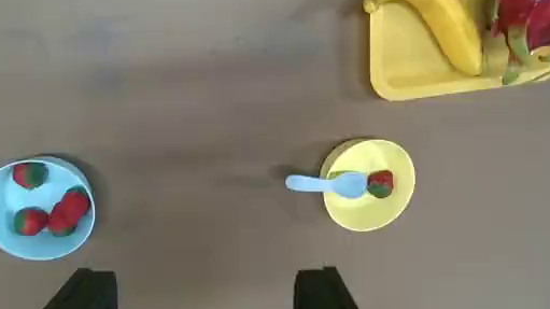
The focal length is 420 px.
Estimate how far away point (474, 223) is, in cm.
60.6
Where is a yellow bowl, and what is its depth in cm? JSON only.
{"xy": [367, 213], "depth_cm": 53.0}
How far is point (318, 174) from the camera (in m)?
0.541
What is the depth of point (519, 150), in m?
0.581
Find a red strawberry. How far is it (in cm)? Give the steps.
Position in the image: (30, 221)
Endpoints: (13, 221), (47, 221)
Apparent size = 47 - 13 = 34 px
True size ≈ 3.6 cm
Depth = focal length * true size / apparent size = 420 * 3.6 / 34 = 44.5 cm
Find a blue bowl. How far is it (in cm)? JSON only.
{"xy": [3, 197], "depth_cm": 46.3}
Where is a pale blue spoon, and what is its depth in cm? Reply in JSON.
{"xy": [348, 184], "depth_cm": 52.0}
